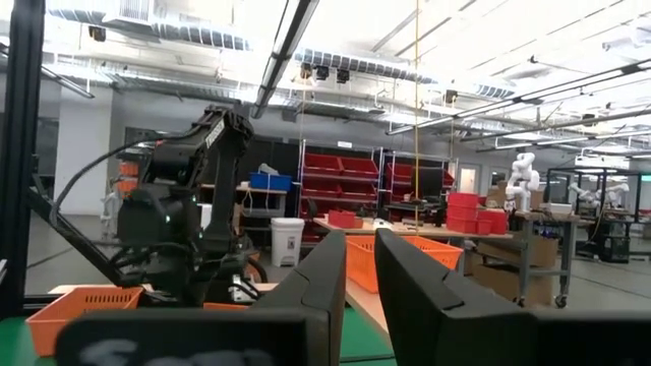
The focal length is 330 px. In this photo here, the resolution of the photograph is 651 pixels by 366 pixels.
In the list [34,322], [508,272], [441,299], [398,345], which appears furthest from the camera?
[508,272]

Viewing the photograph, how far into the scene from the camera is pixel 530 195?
9.970 feet

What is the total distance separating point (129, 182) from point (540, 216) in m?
3.446

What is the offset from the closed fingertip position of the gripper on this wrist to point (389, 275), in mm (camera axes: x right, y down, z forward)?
(6, 5, -22)

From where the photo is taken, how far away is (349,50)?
3696 millimetres

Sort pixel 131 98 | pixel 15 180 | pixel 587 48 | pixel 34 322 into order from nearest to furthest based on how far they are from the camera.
1. pixel 34 322
2. pixel 15 180
3. pixel 587 48
4. pixel 131 98

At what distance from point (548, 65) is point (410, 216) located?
2.649 m

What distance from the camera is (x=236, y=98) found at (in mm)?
4611

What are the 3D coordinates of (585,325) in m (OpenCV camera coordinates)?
(0.027, 0.015, 0.034)

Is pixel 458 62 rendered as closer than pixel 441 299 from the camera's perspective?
No

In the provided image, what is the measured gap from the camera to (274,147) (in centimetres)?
396.5

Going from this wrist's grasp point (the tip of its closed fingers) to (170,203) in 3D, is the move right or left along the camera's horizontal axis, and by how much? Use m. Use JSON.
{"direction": "left", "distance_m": 0.219}

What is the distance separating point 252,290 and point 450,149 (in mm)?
4887

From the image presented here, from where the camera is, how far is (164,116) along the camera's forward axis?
185.98 inches

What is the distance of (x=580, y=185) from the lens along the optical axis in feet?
15.507

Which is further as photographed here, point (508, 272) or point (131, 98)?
point (131, 98)

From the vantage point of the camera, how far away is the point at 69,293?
0.567 m

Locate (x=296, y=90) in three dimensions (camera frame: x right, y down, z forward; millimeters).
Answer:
(-417, -1301, 4576)

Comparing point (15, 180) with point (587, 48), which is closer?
point (15, 180)

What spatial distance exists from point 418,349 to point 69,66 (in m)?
5.335

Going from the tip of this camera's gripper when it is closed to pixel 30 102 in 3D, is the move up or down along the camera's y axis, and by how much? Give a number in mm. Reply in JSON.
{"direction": "up", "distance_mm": 160}

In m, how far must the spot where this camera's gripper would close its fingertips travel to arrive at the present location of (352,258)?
0.362

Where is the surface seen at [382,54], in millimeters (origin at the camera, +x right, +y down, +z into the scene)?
(674, -1553, 3916)

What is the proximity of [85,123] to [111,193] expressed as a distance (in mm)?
3036

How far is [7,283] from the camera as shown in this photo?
56.1 cm

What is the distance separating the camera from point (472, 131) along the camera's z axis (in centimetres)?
504.0

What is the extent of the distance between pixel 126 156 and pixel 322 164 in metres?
2.099
